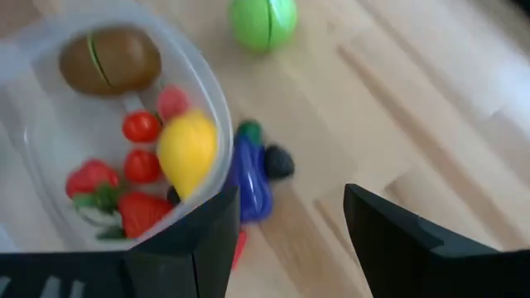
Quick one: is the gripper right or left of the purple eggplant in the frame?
right
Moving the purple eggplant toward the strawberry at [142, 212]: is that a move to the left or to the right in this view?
left
